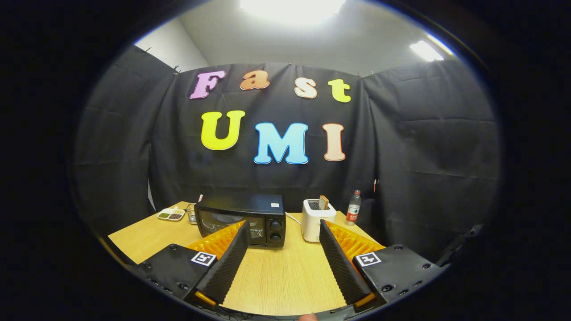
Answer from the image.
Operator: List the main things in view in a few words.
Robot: Gripper fingers, table, black oven, white toaster, bottle, colorful letters, black curtains
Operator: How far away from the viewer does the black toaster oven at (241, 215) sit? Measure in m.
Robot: 0.432
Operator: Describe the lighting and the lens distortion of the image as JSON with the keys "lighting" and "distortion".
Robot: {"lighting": "bright overhead lights", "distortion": "strong fisheye with dark edges"}
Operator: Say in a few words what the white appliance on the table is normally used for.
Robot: Toasting bread
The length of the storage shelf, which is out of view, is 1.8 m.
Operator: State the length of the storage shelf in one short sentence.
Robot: The storage shelf is 1.8 m long.
